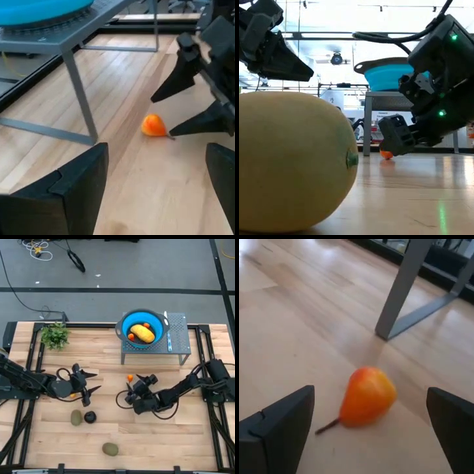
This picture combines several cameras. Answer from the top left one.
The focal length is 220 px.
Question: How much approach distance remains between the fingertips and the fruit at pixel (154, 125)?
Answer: Something like 183 mm.

